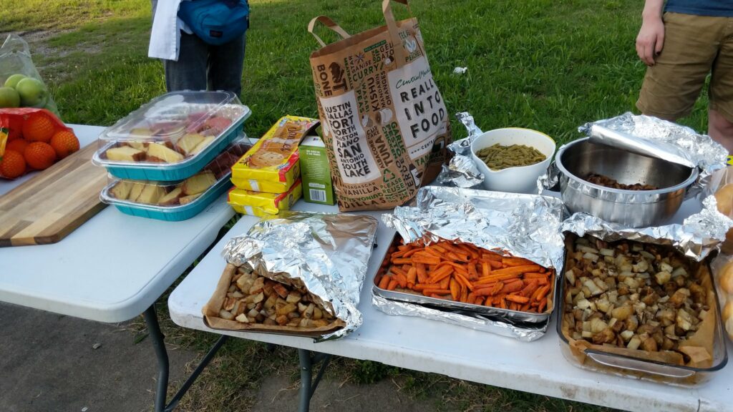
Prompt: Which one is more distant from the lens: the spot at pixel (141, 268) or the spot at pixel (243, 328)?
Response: spot at pixel (141, 268)

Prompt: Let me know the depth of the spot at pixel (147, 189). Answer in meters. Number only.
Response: 1.59

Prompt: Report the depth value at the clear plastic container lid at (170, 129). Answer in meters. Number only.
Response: 1.61

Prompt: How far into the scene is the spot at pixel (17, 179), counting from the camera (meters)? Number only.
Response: 1.79

